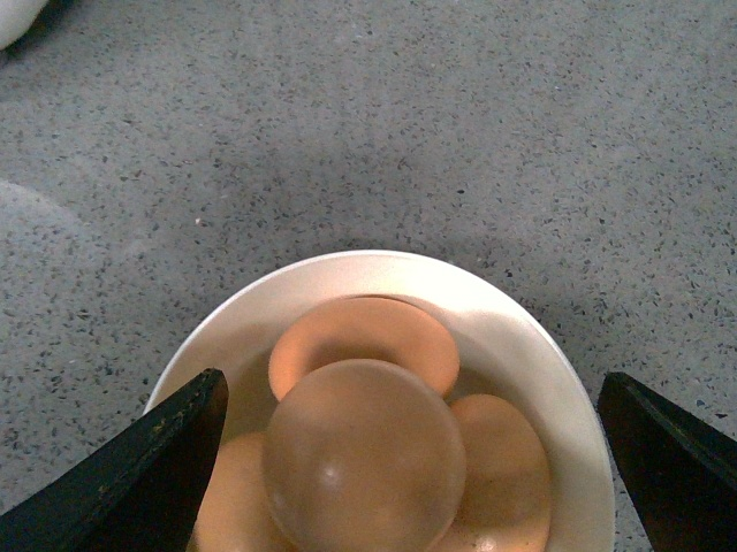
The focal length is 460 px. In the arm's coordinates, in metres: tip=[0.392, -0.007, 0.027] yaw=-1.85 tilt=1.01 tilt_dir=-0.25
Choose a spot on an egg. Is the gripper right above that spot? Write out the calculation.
Egg: pixel (380, 328)
Spot straight below the gripper: (405, 384)
Gap right in the image ≈ -0.006 m
Gap up in the image ≈ 0.020 m
Image right, in the arm's axes = (cos(yaw), sin(yaw)) = (cos(-1.85), sin(-1.85)) = (-0.276, -0.961)
Image up, in the arm's axes = (-sin(yaw), cos(yaw)) = (0.961, -0.276)
Move = gap right × image right + gap up × image up = -0.006 × (-0.276, -0.961) + 0.020 × (0.961, -0.276) = (0.021, 0.000) m
Goal = tip + move = (0.392, -0.007) + (0.021, 0.000) = (0.413, -0.007) m
Distance to move = √(0.021² + 0.000²) = 0.021 m
Lined up (within 0.02 m)? 0.021 ≥ 0.02, so no
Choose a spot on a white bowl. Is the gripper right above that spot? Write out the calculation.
White bowl: pixel (513, 361)
Spot straight below the gripper: (405, 384)
Gap right in the image ≈ 0.031 m
Gap up in the image ≈ 0.014 m
Image right, in the arm's axes = (cos(yaw), sin(yaw)) = (cos(-1.85), sin(-1.85)) = (-0.276, -0.961)
Image up, in the arm's axes = (-sin(yaw), cos(yaw)) = (0.961, -0.276)
Move = gap right × image right + gap up × image up = 0.031 × (-0.276, -0.961) + 0.014 × (0.961, -0.276) = (0.005, -0.034) m
Goal = tip + move = (0.392, -0.007) + (0.005, -0.034) = (0.397, -0.041) m
Distance to move = √(0.005² + (-0.034)²) = 0.034 m
Lined up (within 0.02 m)? 0.034 ≥ 0.02, so no
